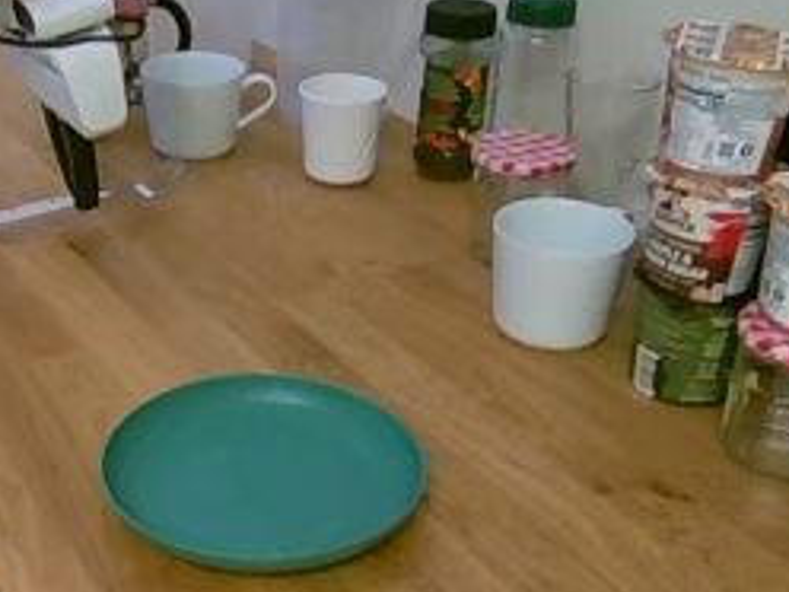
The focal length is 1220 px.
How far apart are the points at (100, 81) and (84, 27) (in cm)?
4.0
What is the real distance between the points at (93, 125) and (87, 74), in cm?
3.9
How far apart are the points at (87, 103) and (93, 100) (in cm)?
0.5
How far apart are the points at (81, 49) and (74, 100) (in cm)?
3.7
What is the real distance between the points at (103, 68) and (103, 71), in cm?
0.2
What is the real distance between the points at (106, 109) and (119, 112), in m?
0.01
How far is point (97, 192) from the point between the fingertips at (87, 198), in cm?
1.6
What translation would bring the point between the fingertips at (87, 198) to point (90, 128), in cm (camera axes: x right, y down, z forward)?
1.8, -2.9, -14.1
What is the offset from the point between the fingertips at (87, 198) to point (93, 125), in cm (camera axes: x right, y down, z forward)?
2.1, -3.1, -14.2
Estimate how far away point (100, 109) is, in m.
0.93
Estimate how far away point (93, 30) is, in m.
0.92
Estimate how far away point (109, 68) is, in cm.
92.1
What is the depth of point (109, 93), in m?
0.93
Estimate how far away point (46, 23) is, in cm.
89.4
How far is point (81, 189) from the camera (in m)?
1.05
